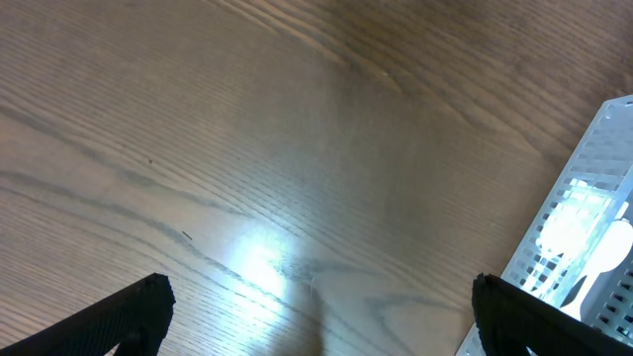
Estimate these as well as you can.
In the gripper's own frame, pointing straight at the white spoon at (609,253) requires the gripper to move down.
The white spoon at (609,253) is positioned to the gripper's right.
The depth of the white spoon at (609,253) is 32.4 centimeters.
